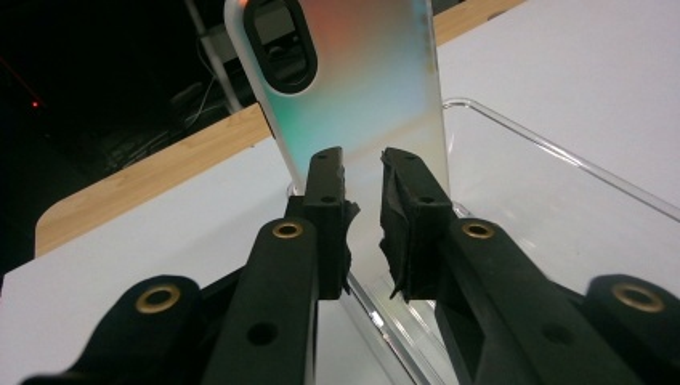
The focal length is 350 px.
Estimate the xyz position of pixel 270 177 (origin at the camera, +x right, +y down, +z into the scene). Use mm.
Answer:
(-52, -11, 268)

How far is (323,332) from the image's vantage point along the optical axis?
175 millimetres

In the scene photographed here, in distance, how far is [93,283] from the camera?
22.8cm

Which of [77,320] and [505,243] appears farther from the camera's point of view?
[77,320]

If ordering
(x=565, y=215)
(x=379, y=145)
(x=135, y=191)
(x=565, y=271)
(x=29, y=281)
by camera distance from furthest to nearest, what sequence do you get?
(x=135, y=191), (x=29, y=281), (x=565, y=215), (x=565, y=271), (x=379, y=145)

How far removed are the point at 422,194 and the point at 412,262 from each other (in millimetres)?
17

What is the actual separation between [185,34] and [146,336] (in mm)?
1590

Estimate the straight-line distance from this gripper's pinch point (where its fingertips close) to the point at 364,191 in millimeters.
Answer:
49

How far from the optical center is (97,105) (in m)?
1.420

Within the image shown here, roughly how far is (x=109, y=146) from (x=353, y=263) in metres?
1.707

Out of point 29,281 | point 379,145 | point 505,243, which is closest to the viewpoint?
point 505,243

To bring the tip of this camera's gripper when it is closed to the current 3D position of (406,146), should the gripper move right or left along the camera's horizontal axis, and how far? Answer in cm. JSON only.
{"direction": "right", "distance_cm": 2.0}

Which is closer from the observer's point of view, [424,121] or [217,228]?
[424,121]

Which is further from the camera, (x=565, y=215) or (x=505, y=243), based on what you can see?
(x=565, y=215)

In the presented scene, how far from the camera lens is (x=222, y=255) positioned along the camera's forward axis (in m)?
0.224

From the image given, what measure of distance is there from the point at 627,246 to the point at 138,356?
21.9 cm

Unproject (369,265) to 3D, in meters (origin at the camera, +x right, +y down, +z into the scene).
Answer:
(0.017, 0.039, 0.185)

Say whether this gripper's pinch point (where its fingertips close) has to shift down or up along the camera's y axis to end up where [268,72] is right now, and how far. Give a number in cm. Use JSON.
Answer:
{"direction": "up", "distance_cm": 4.6}

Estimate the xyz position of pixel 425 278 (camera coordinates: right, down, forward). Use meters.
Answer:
(0.022, 0.022, 0.088)

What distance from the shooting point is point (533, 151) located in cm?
23.6

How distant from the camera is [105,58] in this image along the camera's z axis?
1.337 meters

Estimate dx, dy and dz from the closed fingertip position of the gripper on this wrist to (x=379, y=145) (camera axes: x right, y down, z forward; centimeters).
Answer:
(0.7, -2.7, 3.8)

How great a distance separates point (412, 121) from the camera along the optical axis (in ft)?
0.500

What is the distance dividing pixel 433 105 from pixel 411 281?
9.2 centimetres

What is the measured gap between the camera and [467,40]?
36.1 cm

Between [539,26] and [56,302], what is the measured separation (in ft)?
1.566

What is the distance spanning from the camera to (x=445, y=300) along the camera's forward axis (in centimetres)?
8.2
